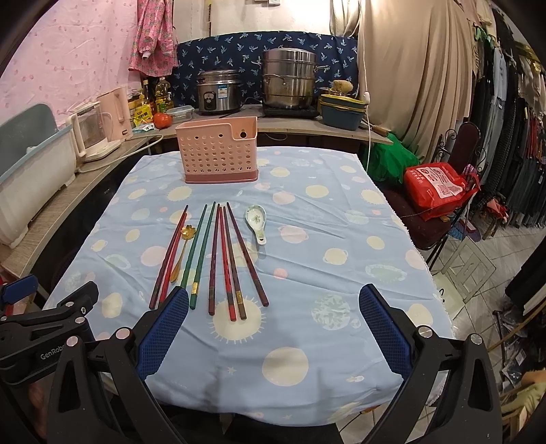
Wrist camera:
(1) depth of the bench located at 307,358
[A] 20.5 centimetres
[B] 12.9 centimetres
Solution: A
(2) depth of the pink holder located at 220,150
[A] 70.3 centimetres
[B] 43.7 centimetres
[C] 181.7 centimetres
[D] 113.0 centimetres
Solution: B
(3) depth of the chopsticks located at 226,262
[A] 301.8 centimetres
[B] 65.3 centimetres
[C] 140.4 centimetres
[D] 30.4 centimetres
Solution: D
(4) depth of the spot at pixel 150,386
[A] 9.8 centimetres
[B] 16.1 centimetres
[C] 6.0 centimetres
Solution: B
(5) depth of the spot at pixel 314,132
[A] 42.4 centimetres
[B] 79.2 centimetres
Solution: B
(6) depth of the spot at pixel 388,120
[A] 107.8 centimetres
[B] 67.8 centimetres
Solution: A
